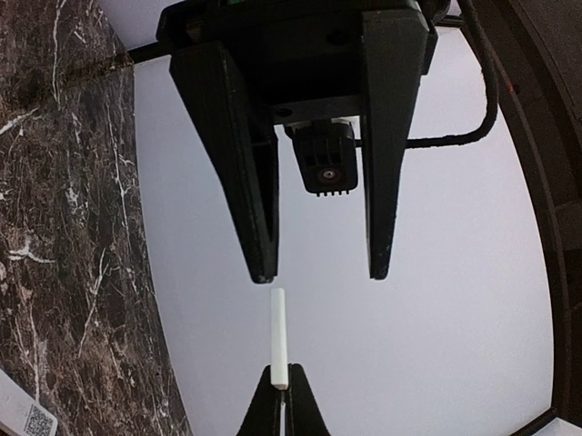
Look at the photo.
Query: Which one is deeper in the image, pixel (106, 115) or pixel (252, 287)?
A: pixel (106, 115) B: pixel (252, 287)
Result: B: pixel (252, 287)
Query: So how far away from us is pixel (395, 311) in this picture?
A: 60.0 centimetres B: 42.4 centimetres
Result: A: 60.0 centimetres
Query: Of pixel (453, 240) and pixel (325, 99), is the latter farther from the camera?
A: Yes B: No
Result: B: No
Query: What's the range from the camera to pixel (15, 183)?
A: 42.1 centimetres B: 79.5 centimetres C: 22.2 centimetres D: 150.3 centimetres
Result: C: 22.2 centimetres
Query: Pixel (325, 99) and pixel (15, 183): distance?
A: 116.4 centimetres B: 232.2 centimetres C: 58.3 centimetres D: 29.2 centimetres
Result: D: 29.2 centimetres
